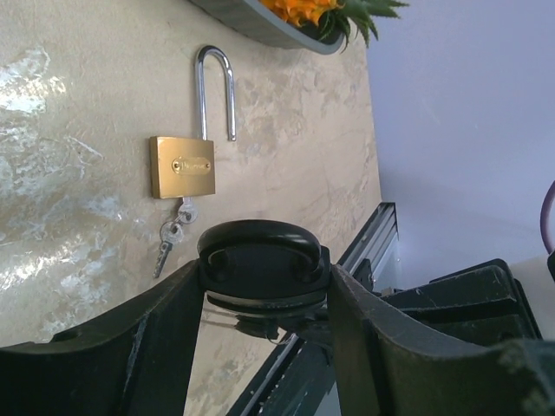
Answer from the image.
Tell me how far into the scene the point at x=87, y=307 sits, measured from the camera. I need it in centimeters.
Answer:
That's 21.5 cm.
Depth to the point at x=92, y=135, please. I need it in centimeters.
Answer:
The depth is 21.2 cm.
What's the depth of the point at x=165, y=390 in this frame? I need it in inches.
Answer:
Somewhere near 3.7 in.
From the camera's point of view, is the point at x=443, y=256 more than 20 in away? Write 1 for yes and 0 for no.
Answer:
1
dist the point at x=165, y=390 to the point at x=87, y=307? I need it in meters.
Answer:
Just about 0.153 m.
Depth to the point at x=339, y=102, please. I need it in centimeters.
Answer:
51.5 cm or so.
